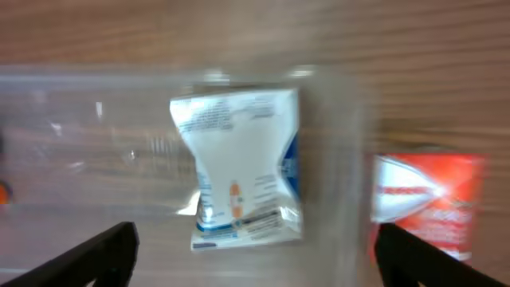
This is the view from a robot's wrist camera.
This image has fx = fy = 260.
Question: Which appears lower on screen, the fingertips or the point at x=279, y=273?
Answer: the point at x=279, y=273

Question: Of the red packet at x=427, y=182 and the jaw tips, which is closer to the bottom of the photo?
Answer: the jaw tips

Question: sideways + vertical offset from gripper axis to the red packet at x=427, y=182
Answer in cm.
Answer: right 12.3; down 3.0

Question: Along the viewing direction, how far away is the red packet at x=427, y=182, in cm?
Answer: 18.2

